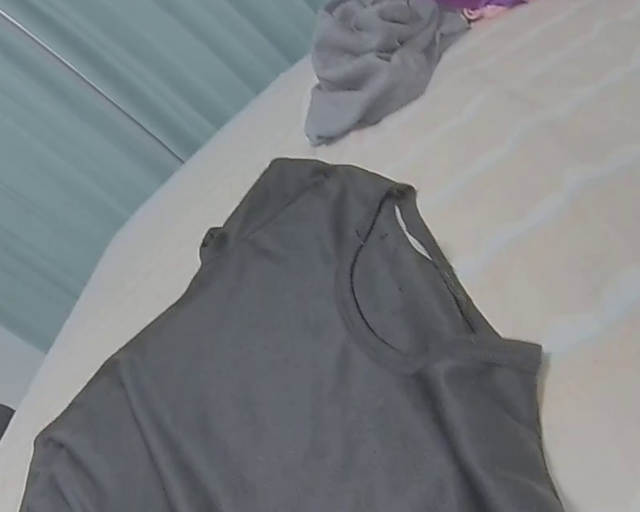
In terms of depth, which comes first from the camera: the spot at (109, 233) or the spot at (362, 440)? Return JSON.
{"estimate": "spot at (362, 440)"}

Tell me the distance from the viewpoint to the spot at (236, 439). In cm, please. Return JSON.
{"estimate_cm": 23.8}

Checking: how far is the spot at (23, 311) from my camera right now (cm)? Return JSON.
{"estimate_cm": 219.9}

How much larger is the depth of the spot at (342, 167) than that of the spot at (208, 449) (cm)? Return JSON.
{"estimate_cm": 16.5}

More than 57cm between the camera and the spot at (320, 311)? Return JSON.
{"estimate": false}

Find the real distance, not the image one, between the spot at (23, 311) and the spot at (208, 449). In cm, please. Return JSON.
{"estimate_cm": 262.0}

